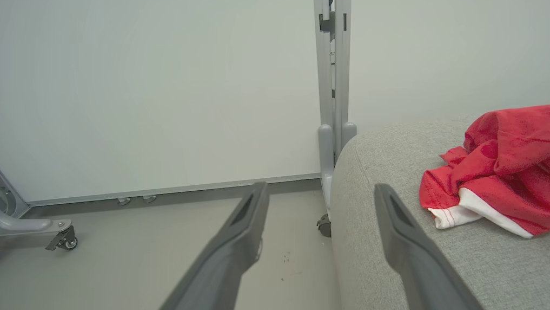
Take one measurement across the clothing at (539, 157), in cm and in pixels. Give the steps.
Real size ≈ 10.9 cm
Endpoints: (537, 234), (542, 105)
Apparent size = sqrt((542 - 537)^2 + (234 - 105)^2) = 129 px
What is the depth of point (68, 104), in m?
0.645
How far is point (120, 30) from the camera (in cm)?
57.1
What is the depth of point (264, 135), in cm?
73.4
